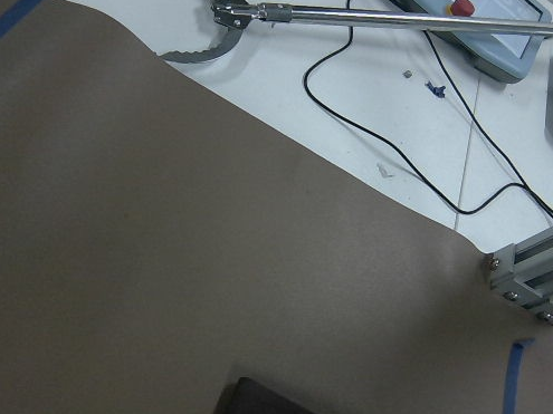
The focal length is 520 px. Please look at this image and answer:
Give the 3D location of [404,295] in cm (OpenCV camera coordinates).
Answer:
(8.8, 6.0, 35.2)

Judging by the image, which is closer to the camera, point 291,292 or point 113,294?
point 113,294

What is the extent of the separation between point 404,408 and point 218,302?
132 mm

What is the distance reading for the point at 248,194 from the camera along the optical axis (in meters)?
0.34

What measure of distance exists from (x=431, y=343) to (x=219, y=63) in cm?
33.3

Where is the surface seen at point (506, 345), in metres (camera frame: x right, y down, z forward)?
(0.165, 0.099, 0.368)

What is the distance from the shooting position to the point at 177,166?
0.32 meters

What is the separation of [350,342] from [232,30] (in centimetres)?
33.8

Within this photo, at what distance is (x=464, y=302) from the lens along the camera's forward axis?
1.211 feet

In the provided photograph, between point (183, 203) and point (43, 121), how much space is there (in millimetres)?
92

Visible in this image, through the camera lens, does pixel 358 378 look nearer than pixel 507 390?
Yes

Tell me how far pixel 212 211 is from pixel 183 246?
0.100ft

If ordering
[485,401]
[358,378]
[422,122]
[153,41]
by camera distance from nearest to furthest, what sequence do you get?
[358,378]
[485,401]
[153,41]
[422,122]

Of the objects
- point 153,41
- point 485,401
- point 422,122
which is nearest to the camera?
point 485,401

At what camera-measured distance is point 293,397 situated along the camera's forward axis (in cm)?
28.9

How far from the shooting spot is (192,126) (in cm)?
34.2

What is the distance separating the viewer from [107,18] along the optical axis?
347 millimetres

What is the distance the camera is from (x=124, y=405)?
0.25m

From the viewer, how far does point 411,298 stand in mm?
353

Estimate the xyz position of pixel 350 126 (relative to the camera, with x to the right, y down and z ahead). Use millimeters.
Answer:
(79, -86, 557)

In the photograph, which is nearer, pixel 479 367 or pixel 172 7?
pixel 479 367

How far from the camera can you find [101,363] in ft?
0.84

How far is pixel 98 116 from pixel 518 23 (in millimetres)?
587
